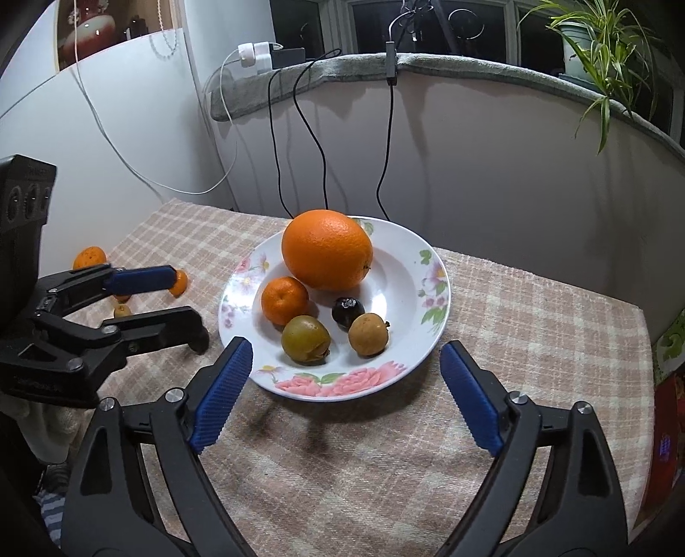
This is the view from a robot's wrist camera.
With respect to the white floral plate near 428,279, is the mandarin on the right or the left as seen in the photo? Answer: Left.
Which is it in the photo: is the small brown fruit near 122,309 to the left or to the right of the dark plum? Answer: Left.
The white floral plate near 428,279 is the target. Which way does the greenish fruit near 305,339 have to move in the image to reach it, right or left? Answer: Right.
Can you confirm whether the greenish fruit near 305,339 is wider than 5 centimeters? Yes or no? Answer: No.
